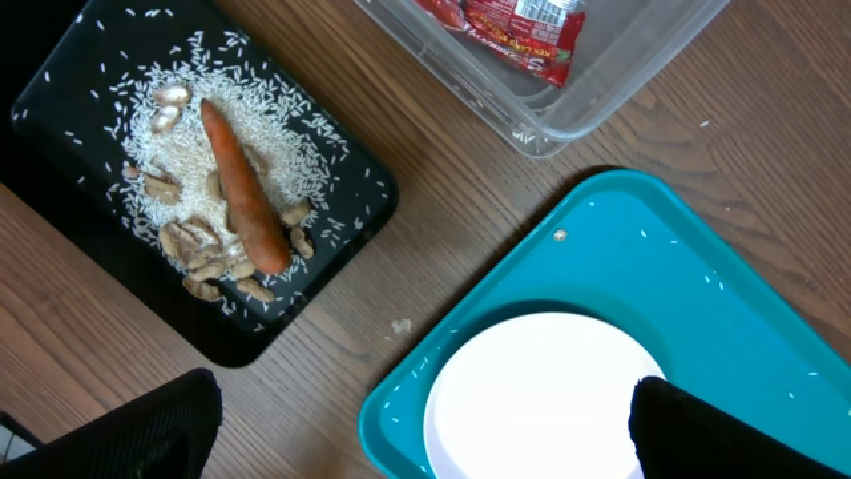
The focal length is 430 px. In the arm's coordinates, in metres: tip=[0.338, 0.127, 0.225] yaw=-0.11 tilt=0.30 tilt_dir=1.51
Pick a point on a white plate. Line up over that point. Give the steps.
White plate: at (529, 397)
Going straight down, the gripper lands at: (431, 238)
Offset right in the image ≈ 0.078 m
Offset up in the image ≈ -0.121 m
Image right, in the arm's axes = (cos(yaw), sin(yaw)) = (cos(-0.11), sin(-0.11)) = (0.994, -0.110)
Image up, in the arm's axes = (-sin(yaw), cos(yaw)) = (0.110, 0.994)
Move = offset right · image right + offset up · image up = 0.078 · (0.994, -0.110) + (-0.121) · (0.110, 0.994) = (0.064, -0.129) m
Goal = tip + move = (0.338, 0.127) + (0.064, -0.129) = (0.402, -0.002) m
Distance to move = √(0.064² + (-0.129)²) = 0.144 m
Already lined up (within 0.02 m)? 0.144 ≥ 0.02, so no
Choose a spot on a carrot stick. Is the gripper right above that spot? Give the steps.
Carrot stick: at (255, 221)
Going straight down, the gripper lands at: (431, 238)
Offset right in the image ≈ -0.122 m
Offset up in the image ≈ 0.014 m
Image right, in the arm's axes = (cos(yaw), sin(yaw)) = (cos(-0.11), sin(-0.11)) = (0.994, -0.110)
Image up, in the arm's axes = (-sin(yaw), cos(yaw)) = (0.110, 0.994)
Move = offset right · image right + offset up · image up = -0.122 · (0.994, -0.110) + 0.014 · (0.110, 0.994) = (-0.120, 0.027) m
Goal = tip + move = (0.338, 0.127) + (-0.120, 0.027) = (0.218, 0.154) m
Distance to move = √((-0.120)² + 0.027²) = 0.123 m
Lined up (within 0.02 m)? 0.123 ≥ 0.02, so no
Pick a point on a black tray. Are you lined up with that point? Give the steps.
Black tray: at (45, 168)
Going straight down, the gripper lands at: (431, 238)
Offset right in the image ≈ -0.290 m
Offset up in the image ≈ 0.048 m
Image right, in the arm's axes = (cos(yaw), sin(yaw)) = (cos(-0.11), sin(-0.11)) = (0.994, -0.110)
Image up, in the arm's axes = (-sin(yaw), cos(yaw)) = (0.110, 0.994)
Move = offset right · image right + offset up · image up = -0.290 · (0.994, -0.110) + 0.048 · (0.110, 0.994) = (-0.283, 0.080) m
Goal = tip + move = (0.338, 0.127) + (-0.283, 0.080) = (0.055, 0.207) m
Distance to move = √((-0.283)² + 0.080²) = 0.294 m
Lined up (within 0.02 m)? 0.294 ≥ 0.02, so no
